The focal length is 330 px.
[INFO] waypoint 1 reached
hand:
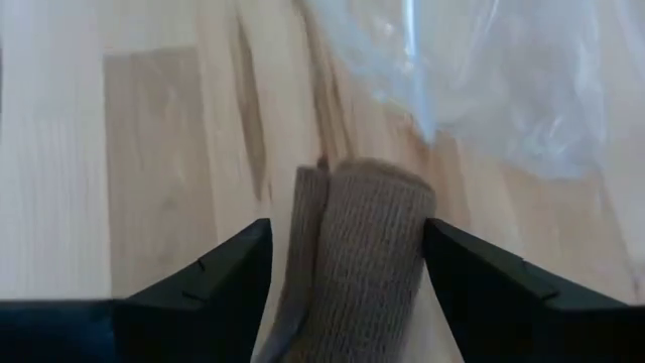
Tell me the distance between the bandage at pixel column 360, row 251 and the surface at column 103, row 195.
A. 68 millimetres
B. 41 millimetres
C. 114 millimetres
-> C.
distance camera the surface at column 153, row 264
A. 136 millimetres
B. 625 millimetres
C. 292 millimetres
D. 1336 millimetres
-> A.
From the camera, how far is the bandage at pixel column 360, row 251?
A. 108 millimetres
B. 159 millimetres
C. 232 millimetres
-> A.
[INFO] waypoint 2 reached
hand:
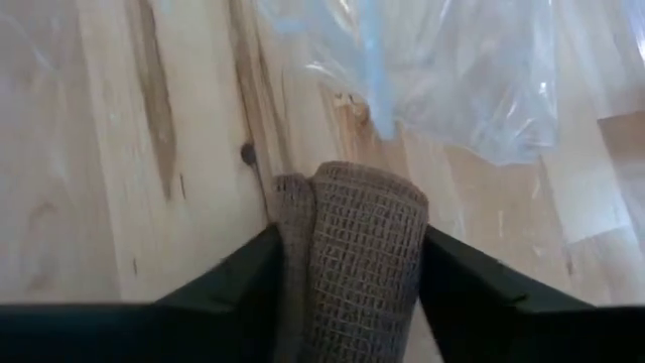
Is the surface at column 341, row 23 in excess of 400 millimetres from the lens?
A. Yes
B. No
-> B.
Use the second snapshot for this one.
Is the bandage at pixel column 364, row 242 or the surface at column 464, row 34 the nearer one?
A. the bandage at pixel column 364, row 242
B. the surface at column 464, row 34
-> A.
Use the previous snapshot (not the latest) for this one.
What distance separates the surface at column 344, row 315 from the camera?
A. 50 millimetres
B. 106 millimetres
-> B.
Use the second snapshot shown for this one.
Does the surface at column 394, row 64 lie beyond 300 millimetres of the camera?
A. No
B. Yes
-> A.
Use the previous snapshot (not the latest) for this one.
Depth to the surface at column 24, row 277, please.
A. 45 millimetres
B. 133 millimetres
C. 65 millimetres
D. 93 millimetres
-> B.
